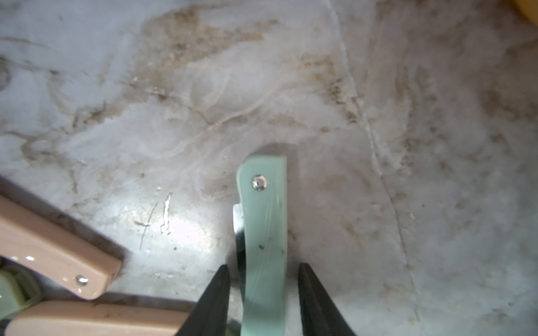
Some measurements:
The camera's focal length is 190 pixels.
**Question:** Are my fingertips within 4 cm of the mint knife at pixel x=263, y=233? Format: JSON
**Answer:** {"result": true}

